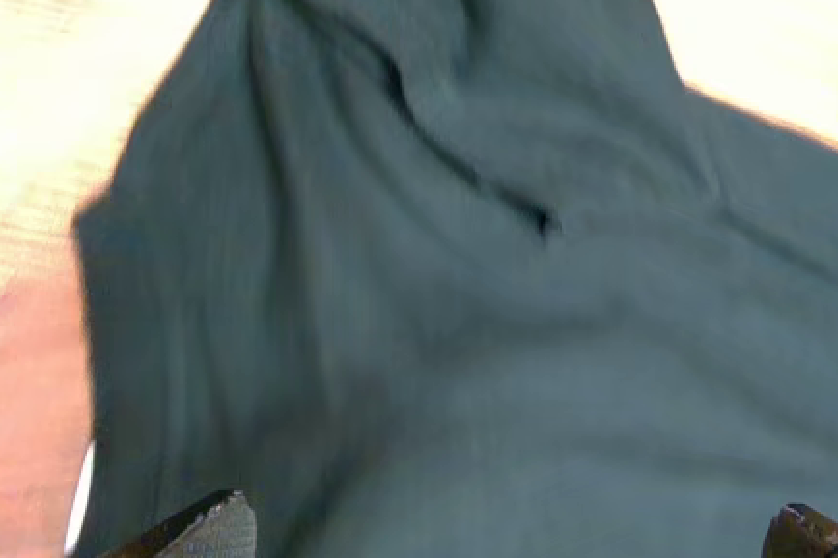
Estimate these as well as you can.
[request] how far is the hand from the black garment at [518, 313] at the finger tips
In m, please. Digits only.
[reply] 0.150
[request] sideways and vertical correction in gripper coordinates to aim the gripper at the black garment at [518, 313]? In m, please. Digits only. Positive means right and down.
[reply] 0.002, 0.037
